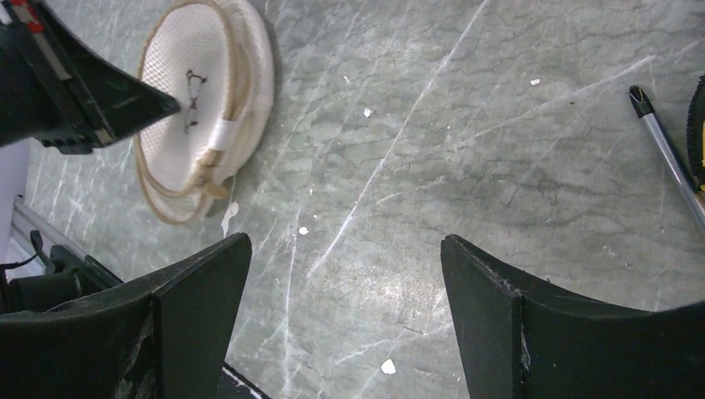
Q1. How much reach is still needed along the approach axis to get level with the bag near x=179, y=137? A rough figure will do. Don't use digits.
A1. six inches

Q2. How far apart sideways are the gripper tips and the thin metal rod near x=661, y=150, and in what direction? A rough figure will do. Don't use digits.
A2. right: five inches

Q3. The gripper must shift which way to line up with the bag near x=179, y=137, left or right?
A3. left

Q4. After going 2 inches forward, am I still short of the thin metal rod near x=661, y=150? (yes/no)
A4. no

